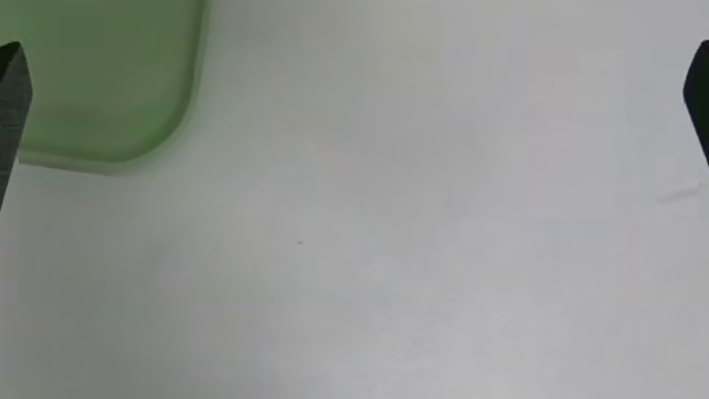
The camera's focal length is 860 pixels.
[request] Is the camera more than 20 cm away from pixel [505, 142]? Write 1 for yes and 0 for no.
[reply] 1
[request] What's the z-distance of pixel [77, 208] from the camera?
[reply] It's 33.9 cm away.
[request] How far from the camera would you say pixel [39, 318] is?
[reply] It's about 33.9 cm away.
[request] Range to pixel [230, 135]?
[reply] The camera is 34.4 cm from pixel [230, 135].
